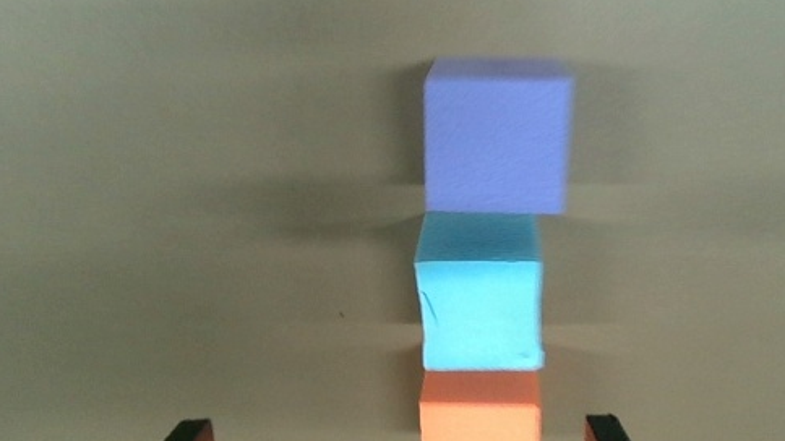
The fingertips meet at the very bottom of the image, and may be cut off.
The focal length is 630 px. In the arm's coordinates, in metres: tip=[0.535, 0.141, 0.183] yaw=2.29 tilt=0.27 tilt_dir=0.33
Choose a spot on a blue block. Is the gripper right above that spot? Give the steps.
Blue block: pixel (479, 265)
Where the gripper would land: (453, 188)
Gap right in the image ~ 0.017 m
Gap up in the image ~ -0.014 m
Image right, in the arm's axes = (cos(yaw), sin(yaw)) = (cos(2.29), sin(2.29)) = (-0.659, 0.752)
Image up, in the arm's axes = (-sin(yaw), cos(yaw)) = (-0.752, -0.659)
Move = gap right * image right + gap up * image up = 0.017 * (-0.659, 0.752) + (-0.014) * (-0.752, -0.659) = (-0.001, 0.022) m
Target = tip + move = (0.535, 0.141) + (-0.001, 0.022) = (0.534, 0.163) m
Length of the move = sqrt((-0.001)**2 + 0.022**2) = 0.022 m
Lined up (within 0.02 m)? 0.022 >= 0.02, so no
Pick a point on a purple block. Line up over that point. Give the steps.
Purple block: pixel (497, 114)
Where the gripper would land: (453, 188)
Gap right in the image ~ 0.023 m
Gap up in the image ~ 0.056 m
Image right, in the arm's axes = (cos(yaw), sin(yaw)) = (cos(2.29), sin(2.29)) = (-0.659, 0.752)
Image up, in the arm's axes = (-sin(yaw), cos(yaw)) = (-0.752, -0.659)
Move = gap right * image right + gap up * image up = 0.023 * (-0.659, 0.752) + 0.056 * (-0.752, -0.659) = (-0.057, -0.020) m
Target = tip + move = (0.535, 0.141) + (-0.057, -0.020) = (0.478, 0.121) m
Length of the move = sqrt((-0.057)**2 + (-0.020)**2) = 0.060 m
Already lined up (within 0.02 m)? 0.060 >= 0.02, so no
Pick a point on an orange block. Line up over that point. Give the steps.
Orange block: pixel (479, 415)
Where the gripper would land: (453, 188)
Gap right in the image ~ 0.017 m
Gap up in the image ~ -0.103 m
Image right, in the arm's axes = (cos(yaw), sin(yaw)) = (cos(2.29), sin(2.29)) = (-0.659, 0.752)
Image up, in the arm's axes = (-sin(yaw), cos(yaw)) = (-0.752, -0.659)
Move = gap right * image right + gap up * image up = 0.017 * (-0.659, 0.752) + (-0.103) * (-0.752, -0.659) = (0.066, 0.081) m
Target = tip + move = (0.535, 0.141) + (0.066, 0.081) = (0.601, 0.222) m
Length of the move = sqrt(0.066**2 + 0.081**2) = 0.104 m
Already lined up (within 0.02 m)? 0.104 >= 0.02, so no
